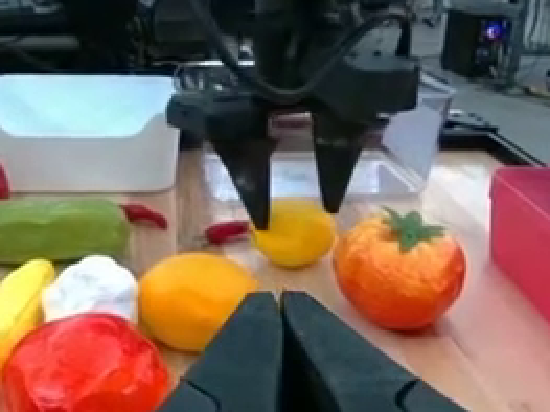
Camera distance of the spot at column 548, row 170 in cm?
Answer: 53.9cm
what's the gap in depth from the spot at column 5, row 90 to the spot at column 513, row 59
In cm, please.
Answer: 376.6cm
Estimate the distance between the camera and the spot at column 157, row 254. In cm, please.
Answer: 50.9cm
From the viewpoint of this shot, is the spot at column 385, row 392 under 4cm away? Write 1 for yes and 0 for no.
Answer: 0
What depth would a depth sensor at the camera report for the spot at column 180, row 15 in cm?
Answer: 66.4cm
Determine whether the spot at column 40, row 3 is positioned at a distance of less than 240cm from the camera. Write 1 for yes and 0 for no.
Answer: 1
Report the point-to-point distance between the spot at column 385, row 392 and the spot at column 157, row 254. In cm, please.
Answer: 44.9cm
